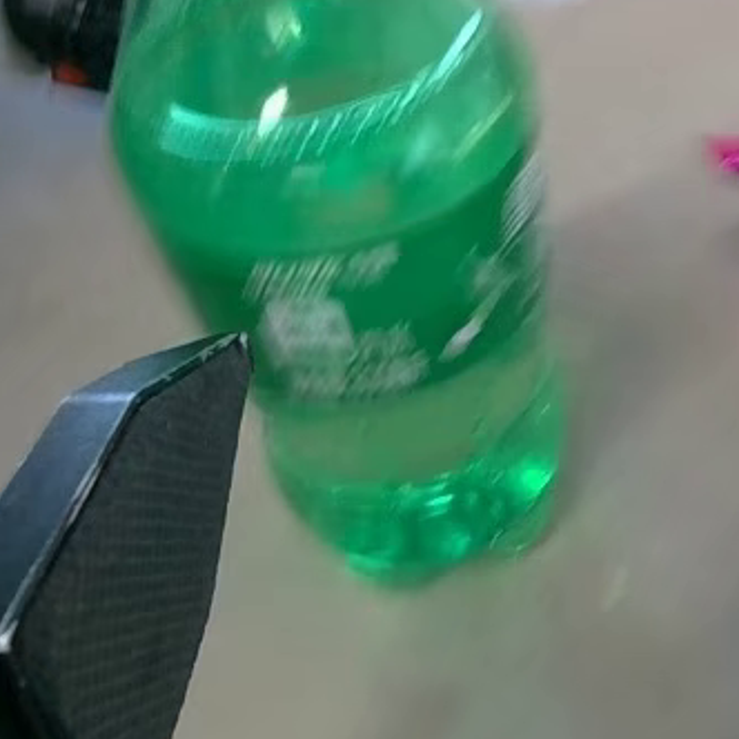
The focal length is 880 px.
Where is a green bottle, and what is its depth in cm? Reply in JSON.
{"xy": [326, 119], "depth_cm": 11.2}
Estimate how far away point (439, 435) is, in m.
0.150
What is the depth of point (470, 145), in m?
0.120
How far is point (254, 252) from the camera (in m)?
0.116
